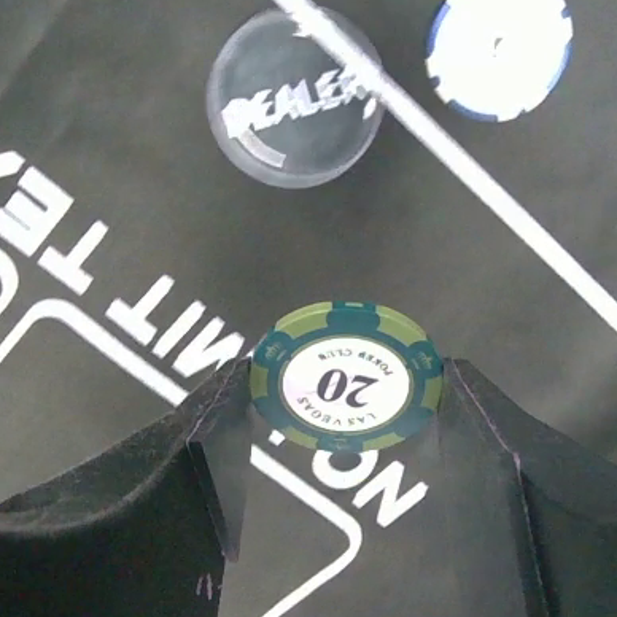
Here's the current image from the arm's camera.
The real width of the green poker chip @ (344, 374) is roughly 39 mm.
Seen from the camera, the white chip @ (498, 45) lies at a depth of 197 mm.
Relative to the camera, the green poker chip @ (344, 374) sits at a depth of 139 mm.
